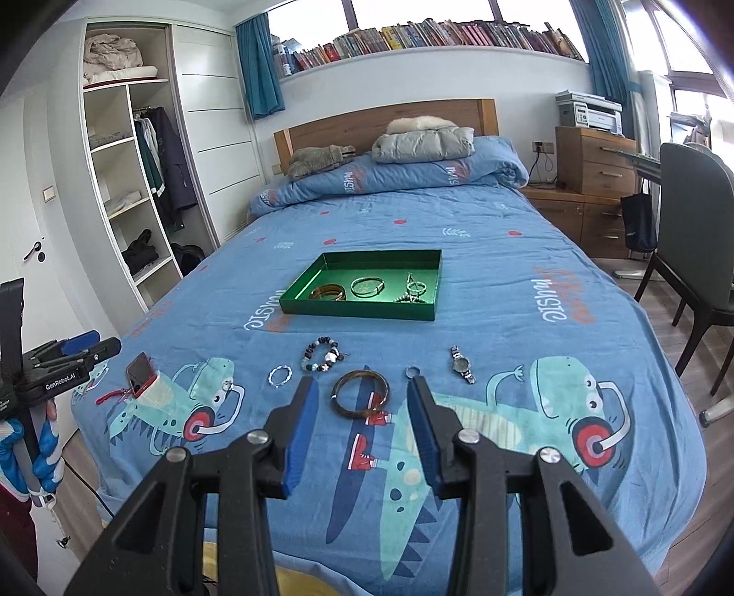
Of pixel (x=150, y=265) and pixel (x=204, y=409), the one with the larger depth is pixel (x=150, y=265).
Pixel (x=426, y=241) appears at a camera distance of 75 centimetres.
The camera is separated from pixel (x=149, y=228) by 121 centimetres.
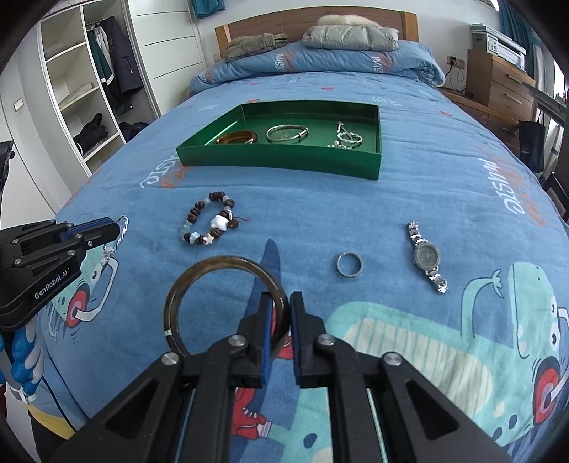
Of pixel (x=296, y=415) and pixel (x=395, y=139), the one with the larger depth is pixel (x=395, y=139).
Pixel (x=370, y=101) appears at a camera distance of 46 centimetres.
The camera is separated from pixel (x=331, y=287) by 15 centimetres.
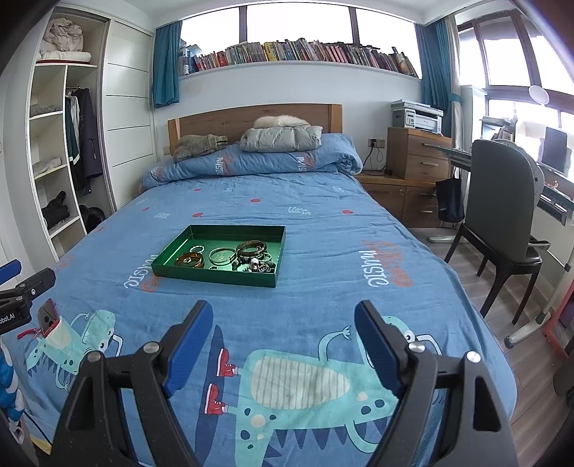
Of pixel (x=217, y=324) and pixel (x=128, y=89), the one with the larger depth is pixel (x=128, y=89).
Pixel (x=374, y=196) appears at a camera distance of 160 centimetres.
The camera is separated from pixel (x=259, y=293) by 42 centimetres.
